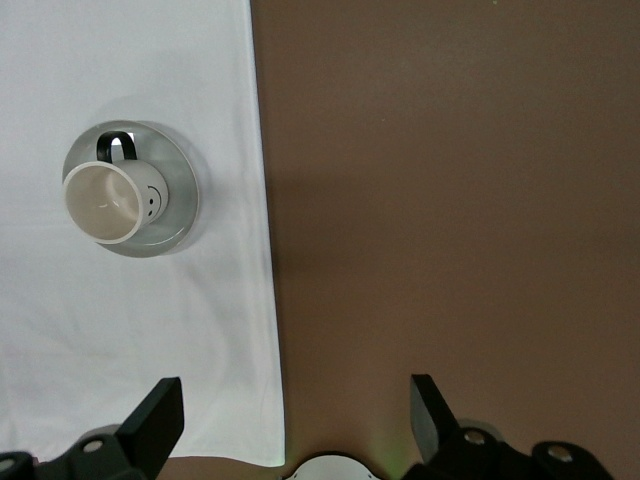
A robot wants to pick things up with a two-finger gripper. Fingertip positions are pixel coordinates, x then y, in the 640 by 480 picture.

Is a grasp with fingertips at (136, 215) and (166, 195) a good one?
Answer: No

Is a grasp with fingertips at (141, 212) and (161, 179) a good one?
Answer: No

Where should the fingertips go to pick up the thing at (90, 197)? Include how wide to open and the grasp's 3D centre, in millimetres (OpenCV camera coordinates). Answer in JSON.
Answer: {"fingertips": [[132, 199], [170, 193]], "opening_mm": 51, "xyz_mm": [-212, -56, 477]}

